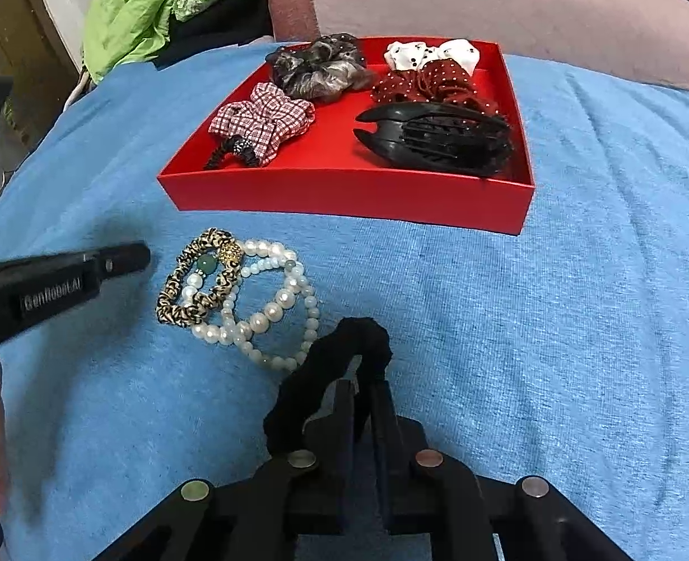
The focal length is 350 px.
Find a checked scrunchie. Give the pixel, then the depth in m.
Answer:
(265,120), 0.235 m

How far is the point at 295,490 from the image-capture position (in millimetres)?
65

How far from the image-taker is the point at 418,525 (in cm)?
5.8

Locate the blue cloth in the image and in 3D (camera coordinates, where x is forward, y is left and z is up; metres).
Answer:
[587, 362], at (0.126, -0.111, -0.036)

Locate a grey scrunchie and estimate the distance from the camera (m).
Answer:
[319,64], 0.267 m

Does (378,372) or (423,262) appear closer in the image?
(378,372)

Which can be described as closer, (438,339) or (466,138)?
(438,339)

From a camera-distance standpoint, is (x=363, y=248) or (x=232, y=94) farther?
(x=232, y=94)

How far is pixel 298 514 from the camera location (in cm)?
5.8

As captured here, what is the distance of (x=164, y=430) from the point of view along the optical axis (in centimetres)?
14.1

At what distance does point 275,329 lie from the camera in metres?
0.164

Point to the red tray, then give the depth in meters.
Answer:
(340, 193), 0.185 meters

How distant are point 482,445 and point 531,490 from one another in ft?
0.214

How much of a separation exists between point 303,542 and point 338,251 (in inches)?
5.63

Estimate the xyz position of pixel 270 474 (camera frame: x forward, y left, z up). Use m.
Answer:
(0.066, 0.017, -0.043)

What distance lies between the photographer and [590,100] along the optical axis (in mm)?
242

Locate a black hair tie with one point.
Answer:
(332, 362)

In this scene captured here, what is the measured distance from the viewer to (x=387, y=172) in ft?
0.537

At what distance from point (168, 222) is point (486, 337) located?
22.3 centimetres

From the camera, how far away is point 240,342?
0.155 m

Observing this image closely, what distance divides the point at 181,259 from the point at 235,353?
2.96 inches

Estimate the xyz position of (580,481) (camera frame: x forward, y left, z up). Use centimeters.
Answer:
(9.6, -9.5, -7.9)
